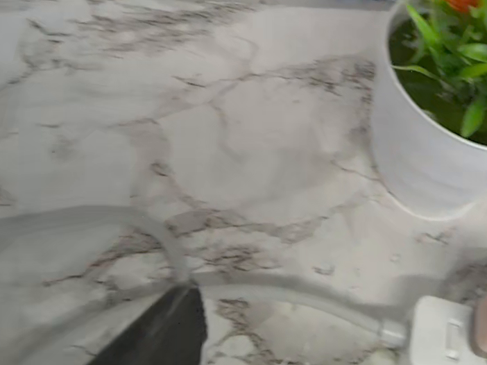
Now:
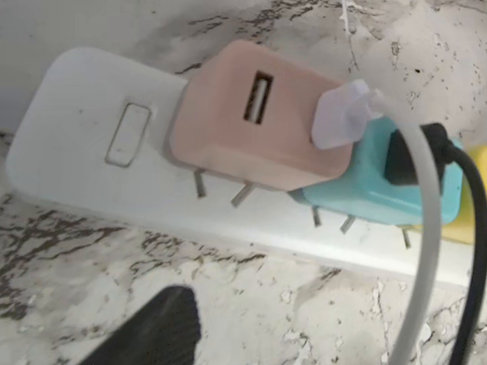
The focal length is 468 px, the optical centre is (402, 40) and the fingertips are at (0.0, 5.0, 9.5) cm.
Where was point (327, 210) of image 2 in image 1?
out of view
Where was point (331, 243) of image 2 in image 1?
out of view
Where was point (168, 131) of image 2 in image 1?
[471, 336]
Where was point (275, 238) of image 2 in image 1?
out of view
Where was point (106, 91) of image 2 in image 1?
[439, 318]
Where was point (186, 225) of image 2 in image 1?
out of view
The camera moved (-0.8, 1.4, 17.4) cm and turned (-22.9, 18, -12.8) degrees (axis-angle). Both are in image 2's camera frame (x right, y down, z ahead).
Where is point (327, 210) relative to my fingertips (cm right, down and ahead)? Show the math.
In image 1: out of view, so can't triangulate
Depth: about 16.1 cm
Right of the camera: about -2.6 cm
Down from the camera: about 5.5 cm
From the fingertips = (right, down, depth) - fingertips = (-2.6, 5.5, 16.1) - (0.0, 5.0, 9.5) = (-2.6, 0.5, 6.6) cm
Between the fingers? no
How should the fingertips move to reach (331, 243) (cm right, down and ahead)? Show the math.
In image 1: out of view, so can't triangulate
Depth: about 16.3 cm
Right of the camera: about -2.5 cm
Down from the camera: about 6.6 cm
From the fingertips = (right, down, depth) - fingertips = (-2.5, 6.6, 16.3) - (0.0, 5.0, 9.5) = (-2.5, 1.6, 6.8) cm
Between the fingers? no
